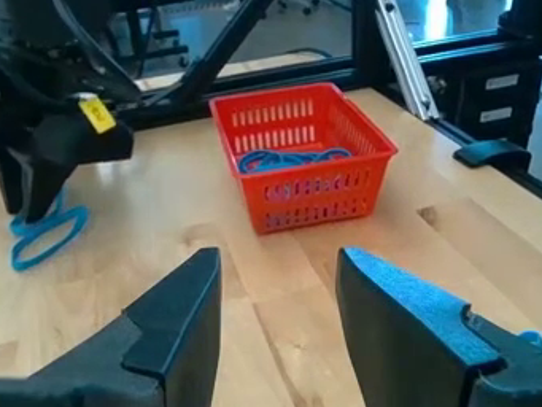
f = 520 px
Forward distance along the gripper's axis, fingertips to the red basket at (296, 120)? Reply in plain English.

The gripper's remaining advance to be level with the red basket at (296, 120) is 14.6 inches.

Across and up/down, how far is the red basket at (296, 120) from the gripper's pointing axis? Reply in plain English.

In gripper coordinates, pointing the fingers straight at the red basket at (296, 120) calls for a shift of 1.8 inches right and 1.8 inches down.

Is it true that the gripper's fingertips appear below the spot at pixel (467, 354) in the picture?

No.

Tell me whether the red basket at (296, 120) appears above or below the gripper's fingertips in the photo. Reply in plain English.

The red basket at (296, 120) appears above the gripper's fingertips in the photo.

